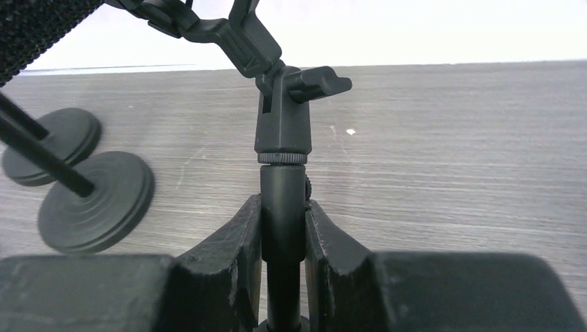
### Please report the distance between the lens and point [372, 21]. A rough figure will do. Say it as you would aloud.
Thirty-five centimetres.

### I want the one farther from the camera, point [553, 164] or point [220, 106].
Point [220, 106].

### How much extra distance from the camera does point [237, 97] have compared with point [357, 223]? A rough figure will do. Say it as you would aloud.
Twelve centimetres.

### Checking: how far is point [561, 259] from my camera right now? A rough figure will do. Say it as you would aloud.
Twenty centimetres.

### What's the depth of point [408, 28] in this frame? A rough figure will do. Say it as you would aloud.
Thirty-five centimetres.

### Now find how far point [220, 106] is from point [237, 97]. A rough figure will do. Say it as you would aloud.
Two centimetres.

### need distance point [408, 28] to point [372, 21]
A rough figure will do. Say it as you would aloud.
Four centimetres.

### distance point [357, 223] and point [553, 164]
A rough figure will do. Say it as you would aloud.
Seventeen centimetres.

